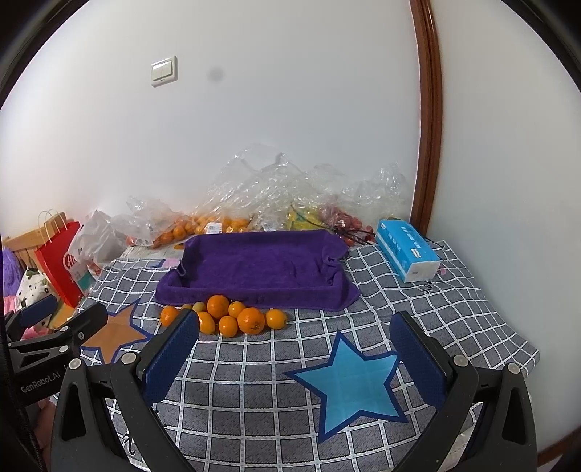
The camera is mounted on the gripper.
Query: What's the as-the-crow-flies distance from the surface at (391, 405) to the surface at (345, 82)?
Result: The estimated distance from the surface at (345, 82) to the surface at (391, 405) is 28.2in.
Query: Tell me how far into the scene the surface at (391, 405) sits, measured from the camera.
Result: Relative to the camera, the surface at (391, 405) sits at a depth of 8.5in.
Query: Which is further off, the surface at (159, 379) or the surface at (238, 93)?
Result: As for the surface at (159, 379) and the surface at (238, 93), the farther away is the surface at (238, 93).
Query: What's the distance from my viewpoint to the surface at (314, 217)?
Result: The depth at the surface at (314, 217) is 22.0in.
Query: please estimate depth for the surface at (349, 139)
Result: Measured from the camera, the surface at (349, 139) is 22.8in away.
